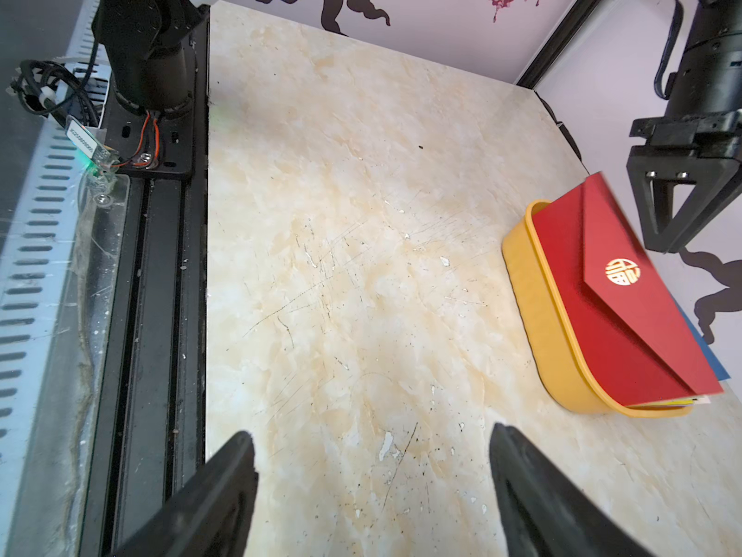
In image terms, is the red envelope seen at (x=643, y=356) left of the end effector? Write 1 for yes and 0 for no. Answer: 0
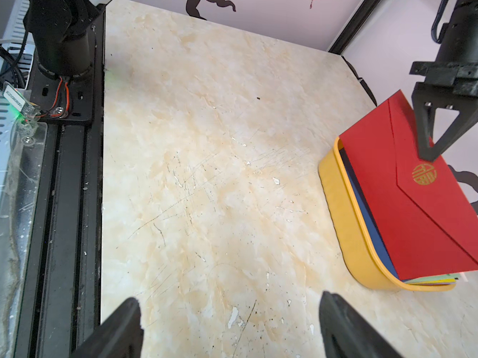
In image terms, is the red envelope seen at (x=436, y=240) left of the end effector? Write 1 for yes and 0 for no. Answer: 0
